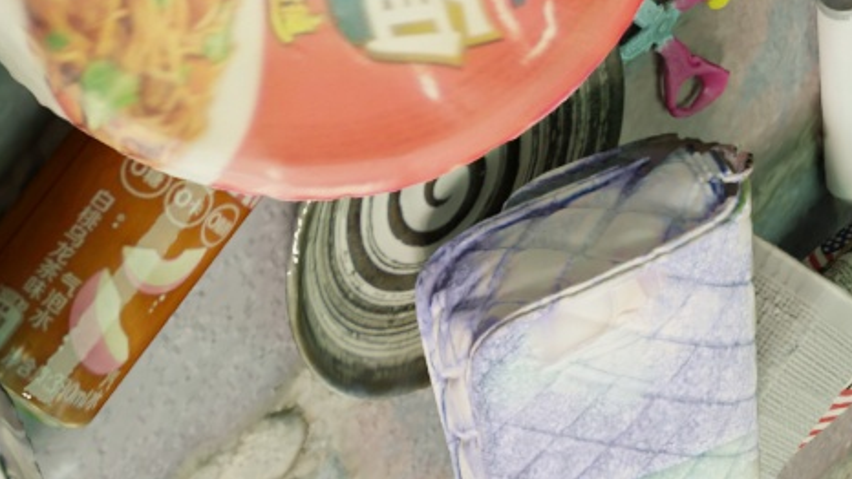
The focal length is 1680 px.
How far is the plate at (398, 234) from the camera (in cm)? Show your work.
Edge pixels: (287, 300), (620, 132)
Physical span ~ 14.3 cm
Span in the image = sqrt((620 - 287)**2 + (300 - 132)**2) = 373 px
Depth = focal length * physical span / span in the image = 1680 * 14.3 / 373 = 64.4 cm
